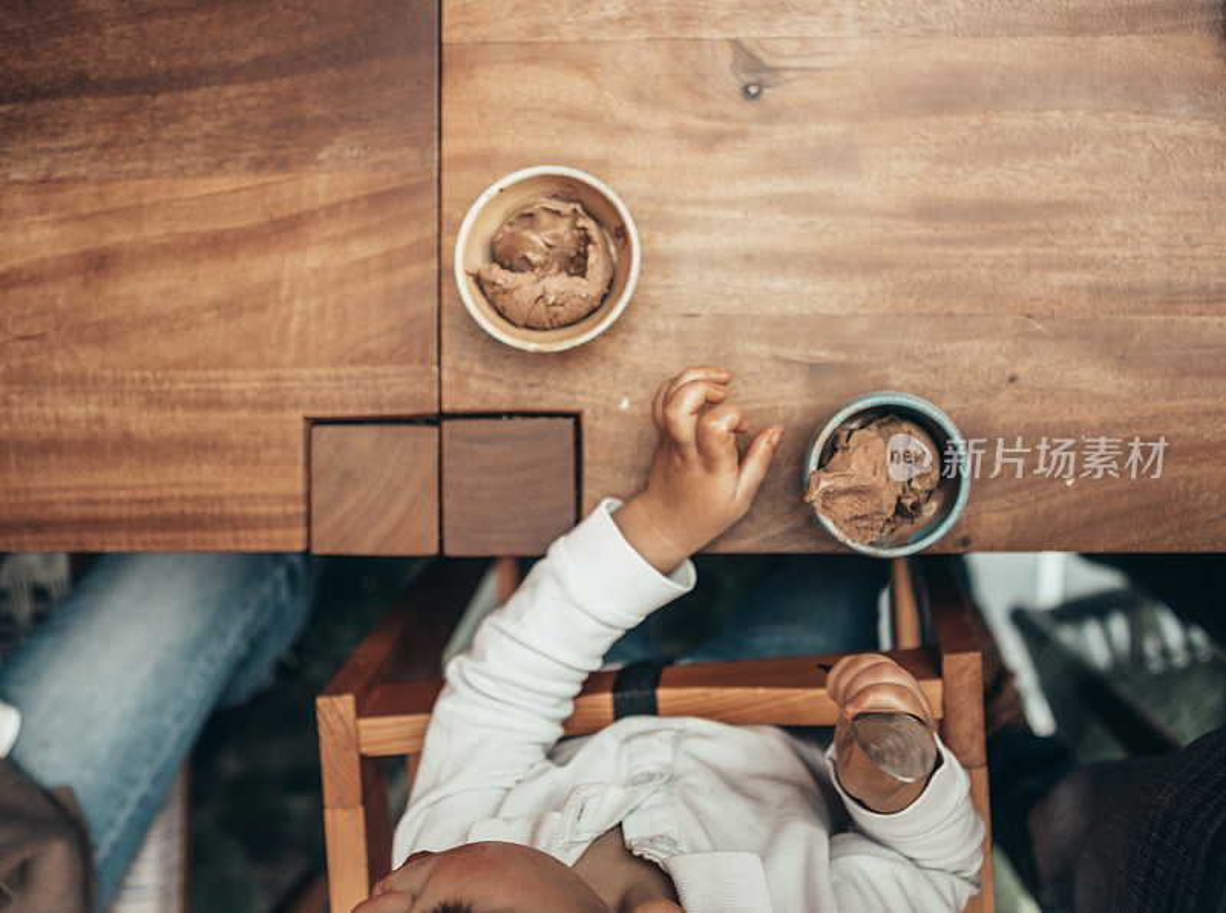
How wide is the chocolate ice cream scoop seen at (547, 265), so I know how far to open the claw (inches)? It's about 2.5 inches across.
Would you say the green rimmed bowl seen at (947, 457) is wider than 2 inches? yes
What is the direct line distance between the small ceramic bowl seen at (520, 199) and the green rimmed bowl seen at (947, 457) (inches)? Around 10.0 inches, point to point.
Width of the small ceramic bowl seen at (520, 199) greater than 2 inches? yes
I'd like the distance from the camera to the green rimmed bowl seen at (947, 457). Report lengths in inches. Its depth is about 19.3 inches.
